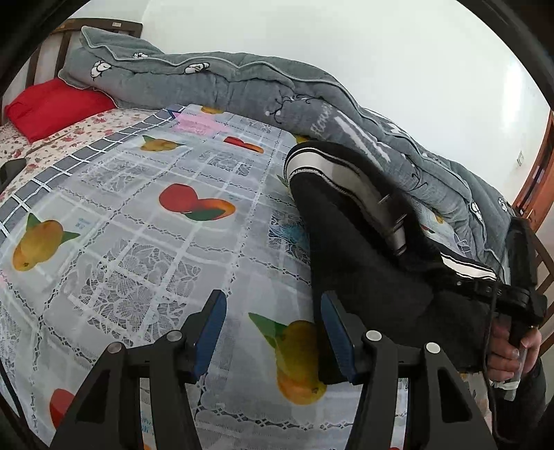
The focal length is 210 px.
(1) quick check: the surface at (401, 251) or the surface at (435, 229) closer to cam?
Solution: The surface at (401, 251), I think.
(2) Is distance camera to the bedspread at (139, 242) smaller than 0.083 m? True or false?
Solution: false
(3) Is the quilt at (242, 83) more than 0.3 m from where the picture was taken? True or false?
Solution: true
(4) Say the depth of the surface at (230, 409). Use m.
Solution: Roughly 0.093 m from the viewpoint.
